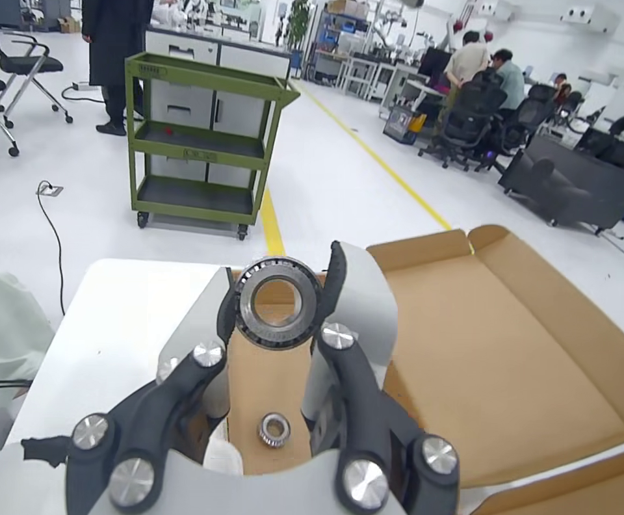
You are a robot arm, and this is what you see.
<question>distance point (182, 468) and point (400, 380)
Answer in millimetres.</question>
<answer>About 373 mm</answer>
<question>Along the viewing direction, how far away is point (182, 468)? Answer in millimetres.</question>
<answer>About 55 mm</answer>
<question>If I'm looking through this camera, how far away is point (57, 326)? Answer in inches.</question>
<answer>About 36.8 in</answer>
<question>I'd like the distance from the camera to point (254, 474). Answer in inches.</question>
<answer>About 12.3 in</answer>
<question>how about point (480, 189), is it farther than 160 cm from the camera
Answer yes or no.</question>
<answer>Yes</answer>
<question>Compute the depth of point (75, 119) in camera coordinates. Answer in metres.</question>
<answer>About 2.282 m</answer>
